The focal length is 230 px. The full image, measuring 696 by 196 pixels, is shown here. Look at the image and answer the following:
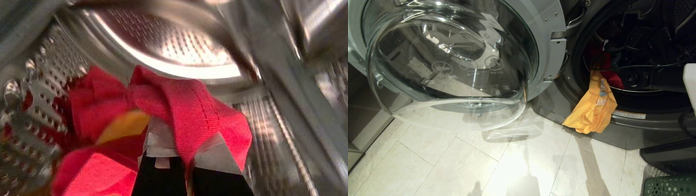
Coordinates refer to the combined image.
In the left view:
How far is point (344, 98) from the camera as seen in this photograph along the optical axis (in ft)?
1.349

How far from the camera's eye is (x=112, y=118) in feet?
1.081

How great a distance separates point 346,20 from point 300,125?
0.704 ft

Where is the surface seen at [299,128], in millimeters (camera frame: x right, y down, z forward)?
(219, 54, 414)

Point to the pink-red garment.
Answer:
[187, 107]

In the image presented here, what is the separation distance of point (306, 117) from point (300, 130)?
2.4 centimetres

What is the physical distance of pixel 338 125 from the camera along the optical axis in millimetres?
394

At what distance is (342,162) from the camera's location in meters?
0.358

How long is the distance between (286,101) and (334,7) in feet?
0.633

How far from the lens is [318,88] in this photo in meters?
0.444

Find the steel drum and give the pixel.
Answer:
[166, 43]

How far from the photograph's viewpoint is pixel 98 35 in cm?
44.6

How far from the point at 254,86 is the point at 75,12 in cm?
39.1

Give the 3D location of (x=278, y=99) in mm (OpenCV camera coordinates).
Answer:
(202, 4, 463)

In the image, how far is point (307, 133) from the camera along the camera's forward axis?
1.319 ft

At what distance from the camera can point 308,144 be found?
1.293ft
